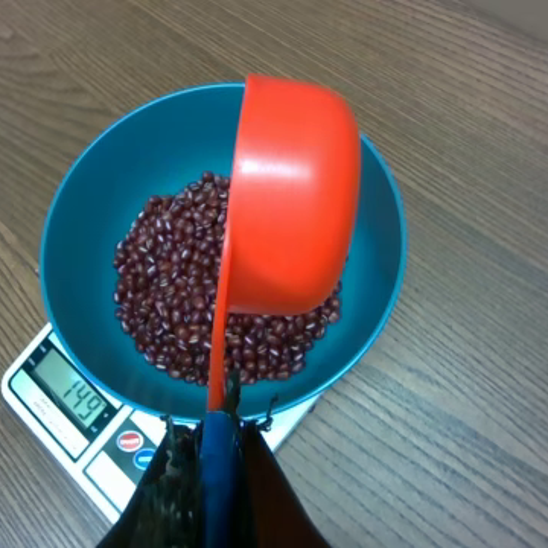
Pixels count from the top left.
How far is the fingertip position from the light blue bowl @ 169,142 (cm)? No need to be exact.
21 cm

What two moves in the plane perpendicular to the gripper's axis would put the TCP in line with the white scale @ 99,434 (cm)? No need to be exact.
Left: 8 cm; down: 13 cm

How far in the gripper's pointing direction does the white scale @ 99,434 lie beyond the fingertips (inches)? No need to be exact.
6 in

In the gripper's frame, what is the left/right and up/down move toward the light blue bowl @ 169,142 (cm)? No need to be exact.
Left: 3 cm; up: 2 cm

